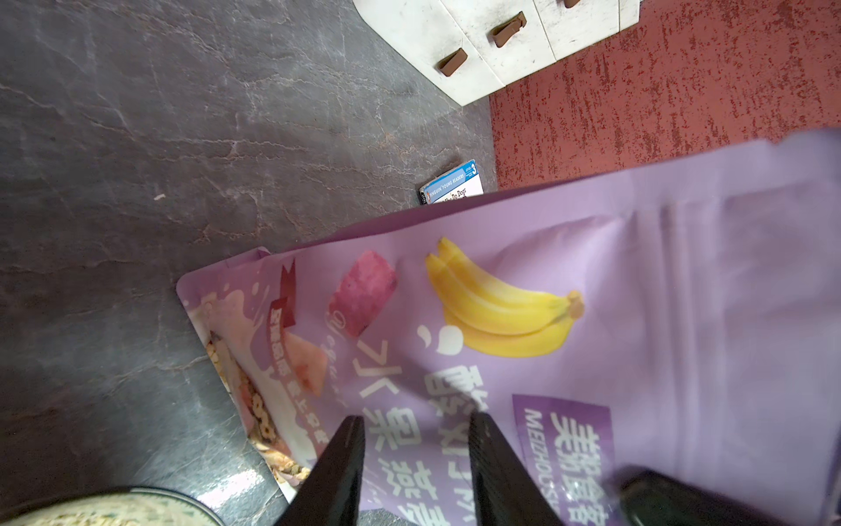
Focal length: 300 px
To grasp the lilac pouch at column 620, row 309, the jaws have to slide right.
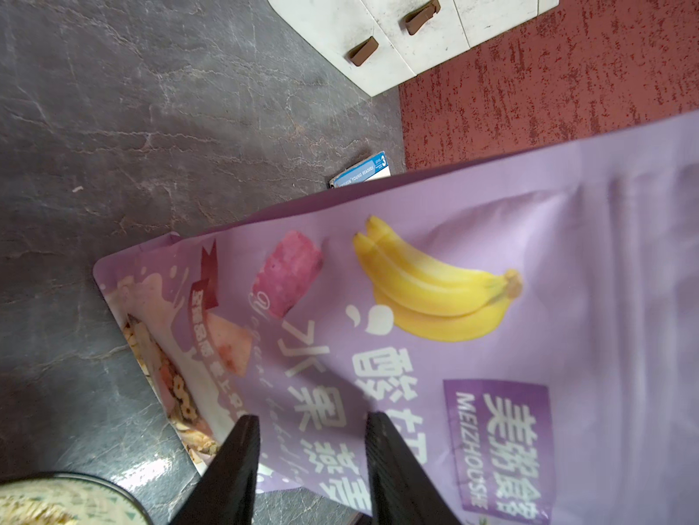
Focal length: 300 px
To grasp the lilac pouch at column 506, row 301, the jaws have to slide right.
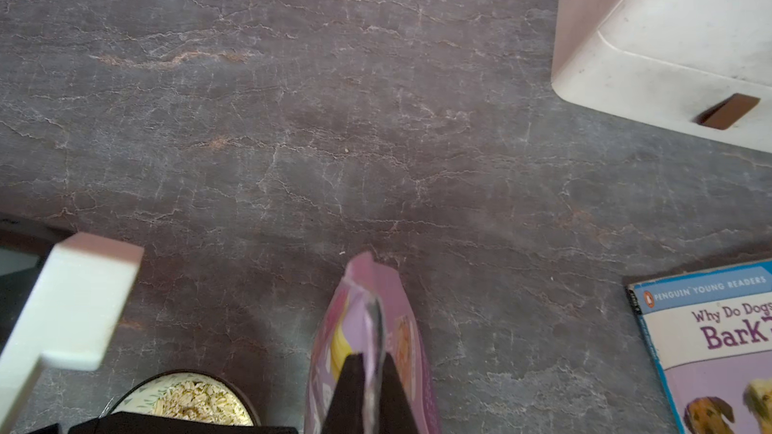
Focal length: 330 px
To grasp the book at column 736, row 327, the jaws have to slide right.
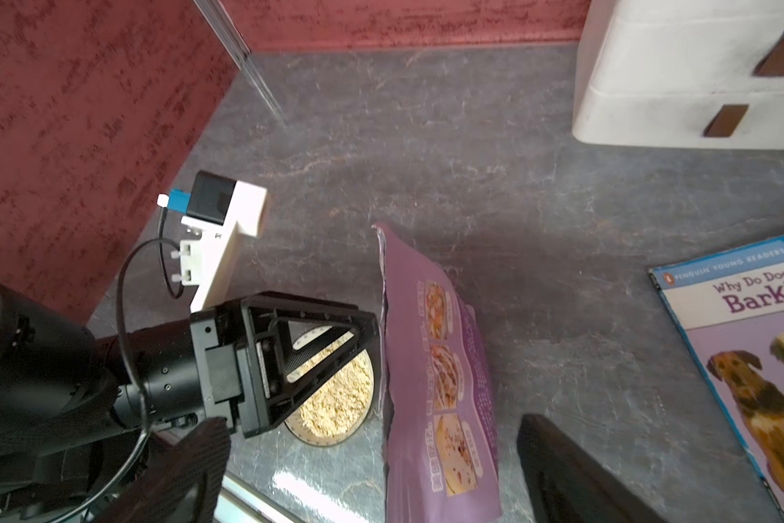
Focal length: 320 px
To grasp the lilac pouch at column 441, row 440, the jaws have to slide right.
